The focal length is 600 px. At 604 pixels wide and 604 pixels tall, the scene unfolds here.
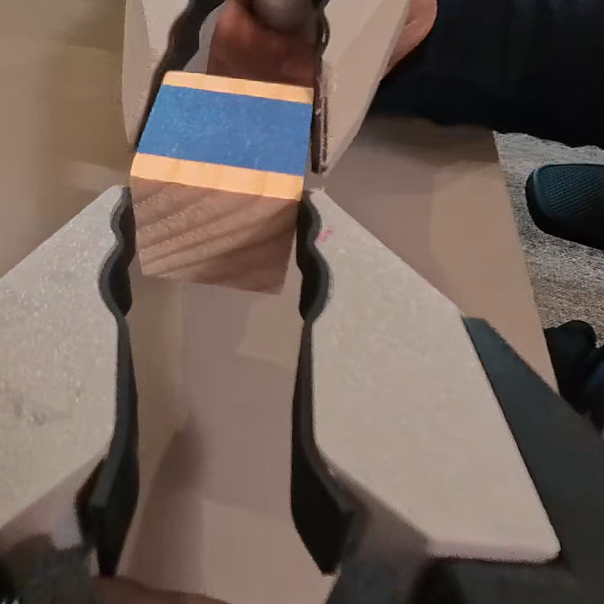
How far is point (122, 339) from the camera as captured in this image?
3.49 inches

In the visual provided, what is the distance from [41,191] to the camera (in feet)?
0.773

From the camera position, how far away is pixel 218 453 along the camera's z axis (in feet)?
0.637

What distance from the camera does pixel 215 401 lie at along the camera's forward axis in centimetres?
20.4

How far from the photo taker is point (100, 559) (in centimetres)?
15.8

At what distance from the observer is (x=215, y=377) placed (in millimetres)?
209

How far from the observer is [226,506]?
186 millimetres

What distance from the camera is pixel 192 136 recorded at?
0.433ft
